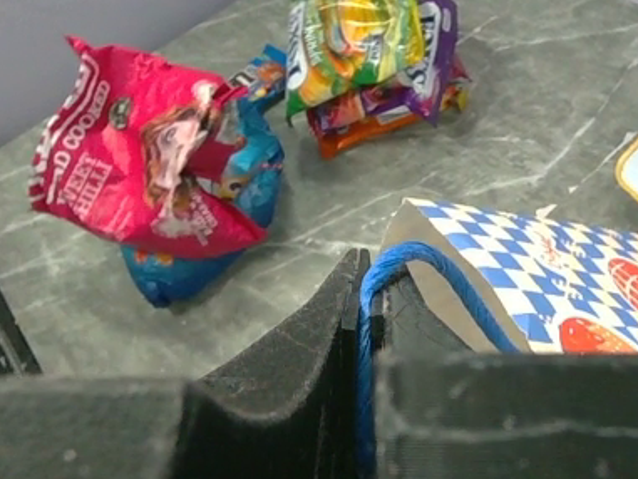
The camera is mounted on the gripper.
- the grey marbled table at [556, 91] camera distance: 64.1 centimeters
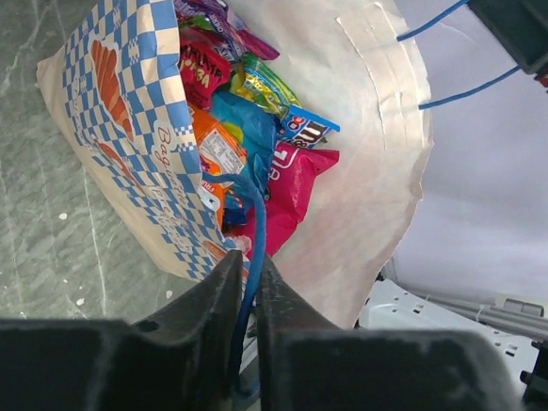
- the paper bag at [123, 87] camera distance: 19.9 centimeters
